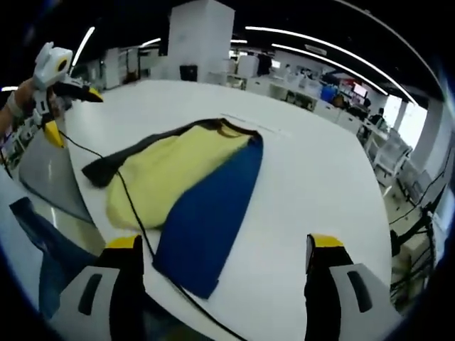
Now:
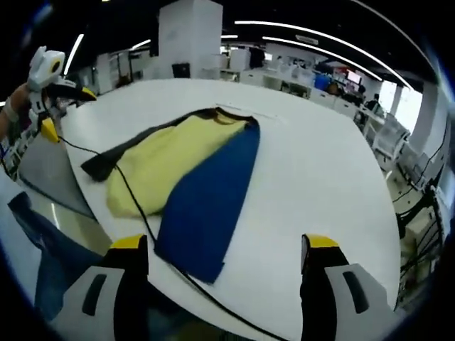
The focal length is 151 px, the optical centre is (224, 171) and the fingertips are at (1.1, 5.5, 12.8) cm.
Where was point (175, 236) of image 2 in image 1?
[173, 252]
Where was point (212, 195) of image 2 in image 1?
[212, 212]
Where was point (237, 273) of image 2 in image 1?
[232, 289]
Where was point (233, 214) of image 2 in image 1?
[232, 231]
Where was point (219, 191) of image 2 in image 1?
[219, 209]
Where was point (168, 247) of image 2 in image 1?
[166, 262]
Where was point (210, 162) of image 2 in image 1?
[212, 177]
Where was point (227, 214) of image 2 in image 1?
[225, 232]
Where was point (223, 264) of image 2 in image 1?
[218, 281]
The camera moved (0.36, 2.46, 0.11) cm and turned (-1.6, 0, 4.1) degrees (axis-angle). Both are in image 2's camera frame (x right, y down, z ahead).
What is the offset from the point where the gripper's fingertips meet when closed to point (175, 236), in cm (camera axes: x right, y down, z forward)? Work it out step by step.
Match in image 1: (173, 252)
Lens distortion: too large to triangulate
Estimated depth ≈ 17.8 cm
Right of the camera ≈ -6.4 cm
Down from the camera ≈ 8.5 cm
Offset = (right, down, depth) − fingertips = (-6.4, 8.5, 17.8) − (1.1, 5.5, 12.8) = (-7.5, 3.0, 5.0) cm
Between the fingers? no
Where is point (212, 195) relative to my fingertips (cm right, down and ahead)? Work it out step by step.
Match in image 1: (212, 212)
Lens distortion: too large to triangulate
Estimated depth ≈ 23.4 cm
Right of the camera = (x − centre x) × depth ÷ focal length = (212 − 224) × 23.4 ÷ 151 = -1.9 cm
Down from the camera = (y − centre y) × depth ÷ focal length = (195 − 171) × 23.4 ÷ 151 = 3.7 cm
Offset = (right, down, depth) − fingertips = (-1.9, 3.7, 23.4) − (1.1, 5.5, 12.8) = (-3.0, -1.8, 10.6) cm
Between the fingers? no
